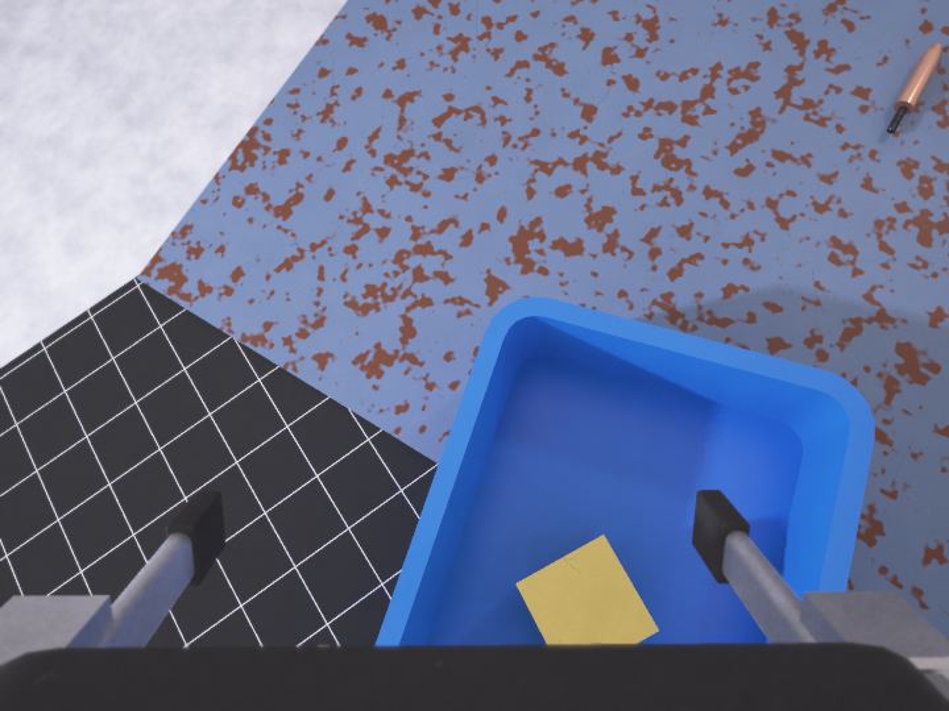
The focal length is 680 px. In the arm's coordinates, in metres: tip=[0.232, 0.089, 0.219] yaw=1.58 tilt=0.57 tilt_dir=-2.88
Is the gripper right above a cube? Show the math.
Cube: pixel (587, 599)
Going straight down, the gripper lands at: (509, 540)
Offset right in the image ≈ 0.030 m
Offset up in the image ≈ -0.020 m
Image right, in the arm's axes = (cos(yaw), sin(yaw)) = (cos(1.58), sin(1.58)) = (-0.009, 1.000)
Image up, in the arm's axes = (-sin(yaw), cos(yaw)) = (-1.000, -0.009)
Move = offset right · image right + offset up · image up = 0.030 · (-0.009, 1.000) + (-0.020) · (-1.000, -0.009) = (0.020, 0.030) m
Goal = tip + move = (0.232, 0.089) + (0.020, 0.030) = (0.252, 0.119) m
Length of the move = √(0.020² + 0.030²) = 0.036 m
Lined up (within 0.02 m)? 0.036 ≥ 0.02, so no
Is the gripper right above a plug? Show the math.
Plug: pixel (915, 84)
Going straight down, the gripper lands at: (509, 540)
Offset right in the image ≈ 0.185 m
Offset up in the image ≈ 0.195 m
Image right, in the arm's axes = (cos(yaw), sin(yaw)) = (cos(1.58), sin(1.58)) = (-0.009, 1.000)
Image up, in the arm's axes = (-sin(yaw), cos(yaw)) = (-1.000, -0.009)
Move = offset right · image right + offset up · image up = 0.185 · (-0.009, 1.000) + 0.195 · (-1.000, -0.009) = (-0.197, 0.183) m
Goal = tip + move = (0.232, 0.089) + (-0.197, 0.183) = (0.035, 0.272) m
Length of the move = √((-0.197)² + 0.183²) = 0.269 m
Lined up (within 0.02 m)? 0.269 ≥ 0.02, so no
